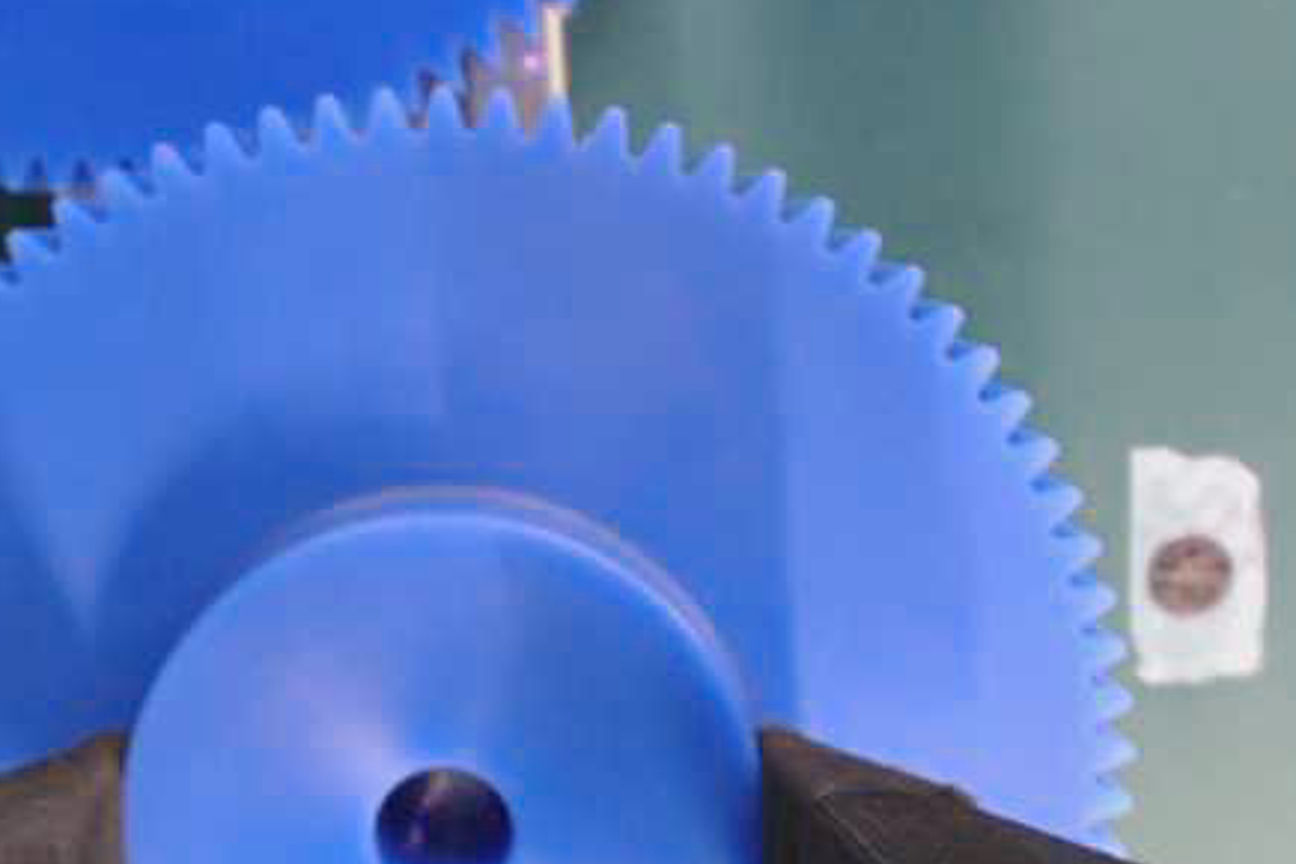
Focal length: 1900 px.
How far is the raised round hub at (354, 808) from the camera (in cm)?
14.6
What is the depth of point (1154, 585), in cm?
25.8
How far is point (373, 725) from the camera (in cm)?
14.3
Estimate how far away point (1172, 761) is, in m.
0.264
